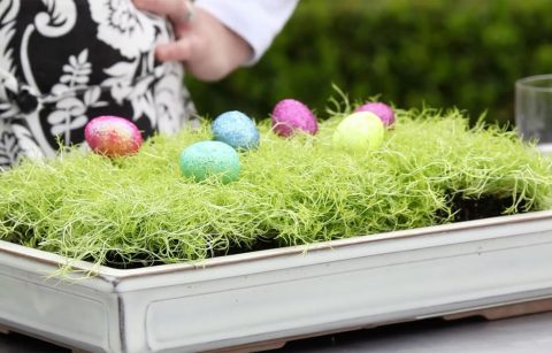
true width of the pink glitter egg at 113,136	4 cm
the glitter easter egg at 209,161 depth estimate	155 cm
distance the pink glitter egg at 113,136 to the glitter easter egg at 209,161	14 cm
